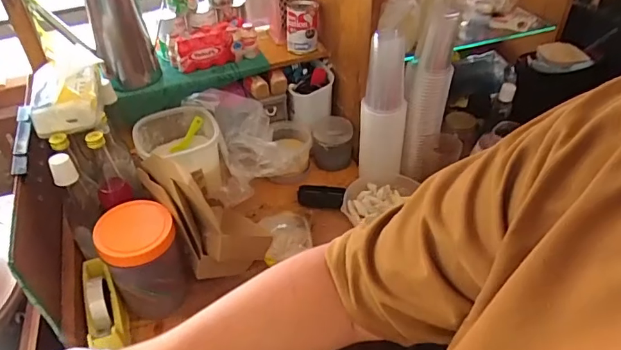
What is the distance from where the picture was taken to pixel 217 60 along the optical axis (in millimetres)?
1053

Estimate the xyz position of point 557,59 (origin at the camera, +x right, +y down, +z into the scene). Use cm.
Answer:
(53.1, -24.9, 104.5)

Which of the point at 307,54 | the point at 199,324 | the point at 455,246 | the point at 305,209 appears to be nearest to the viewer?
the point at 455,246

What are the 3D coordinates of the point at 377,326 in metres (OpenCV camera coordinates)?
(0.058, 0.132, 0.412)

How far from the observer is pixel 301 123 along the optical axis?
107.5 cm

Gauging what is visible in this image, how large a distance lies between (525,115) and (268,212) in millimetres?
603

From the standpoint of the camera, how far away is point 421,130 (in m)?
0.998

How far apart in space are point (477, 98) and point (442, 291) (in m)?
0.864

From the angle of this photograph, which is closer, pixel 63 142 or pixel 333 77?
pixel 63 142

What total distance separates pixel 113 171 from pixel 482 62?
79.4 cm

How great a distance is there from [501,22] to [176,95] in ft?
2.417

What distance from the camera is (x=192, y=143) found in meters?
1.037

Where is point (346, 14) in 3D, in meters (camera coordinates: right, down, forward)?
(0.070, -0.319, 0.937)

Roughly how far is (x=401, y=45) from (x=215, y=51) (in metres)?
0.409

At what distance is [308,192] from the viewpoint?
1017mm

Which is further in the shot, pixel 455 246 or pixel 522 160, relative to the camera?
pixel 455 246

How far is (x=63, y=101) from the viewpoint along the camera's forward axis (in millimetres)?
751

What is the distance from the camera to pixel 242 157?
97.1 centimetres

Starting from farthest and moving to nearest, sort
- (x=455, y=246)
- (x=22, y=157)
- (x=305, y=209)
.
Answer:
(x=305, y=209), (x=22, y=157), (x=455, y=246)

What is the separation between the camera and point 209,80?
102.4 centimetres

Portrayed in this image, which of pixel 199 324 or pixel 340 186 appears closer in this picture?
pixel 199 324

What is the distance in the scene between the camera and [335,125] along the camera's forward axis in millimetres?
1063

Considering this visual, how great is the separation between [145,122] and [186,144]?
0.110 metres
